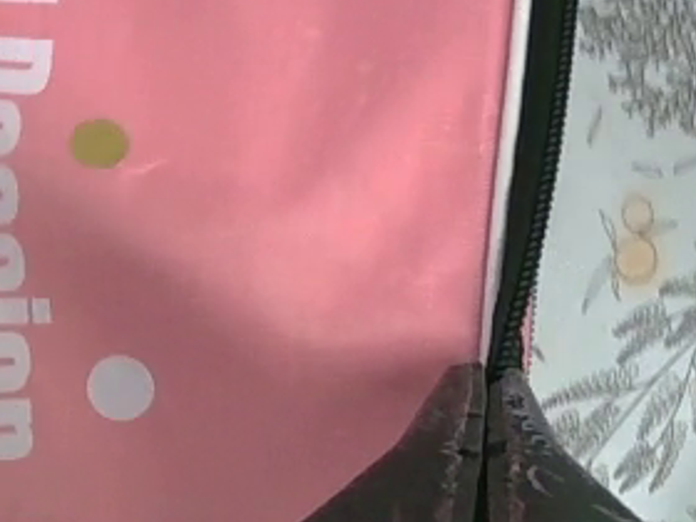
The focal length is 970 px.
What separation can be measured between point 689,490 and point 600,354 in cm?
4.0

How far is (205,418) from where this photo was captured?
0.550 feet

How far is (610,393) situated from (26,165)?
5.22 inches

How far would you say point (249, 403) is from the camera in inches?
6.52

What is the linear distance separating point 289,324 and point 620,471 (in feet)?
0.320

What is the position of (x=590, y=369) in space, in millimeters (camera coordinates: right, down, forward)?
(56, 25, 220)

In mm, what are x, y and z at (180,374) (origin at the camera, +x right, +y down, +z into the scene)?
(-28, 19, 170)

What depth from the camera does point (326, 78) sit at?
179 mm

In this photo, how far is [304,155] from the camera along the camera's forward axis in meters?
0.176

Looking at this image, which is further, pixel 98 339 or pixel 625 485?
pixel 625 485

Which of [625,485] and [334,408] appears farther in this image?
[625,485]

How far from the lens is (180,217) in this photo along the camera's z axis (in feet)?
0.570

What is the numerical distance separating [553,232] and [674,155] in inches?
1.54

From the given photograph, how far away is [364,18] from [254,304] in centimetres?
5.7

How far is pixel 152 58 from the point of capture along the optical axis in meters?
0.177

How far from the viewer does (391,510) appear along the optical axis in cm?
9.0

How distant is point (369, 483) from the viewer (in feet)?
0.321

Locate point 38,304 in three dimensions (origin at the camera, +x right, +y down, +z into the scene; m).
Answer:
(-0.052, 0.007, 0.175)

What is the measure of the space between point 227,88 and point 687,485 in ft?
0.458

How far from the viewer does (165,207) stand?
17.4 cm
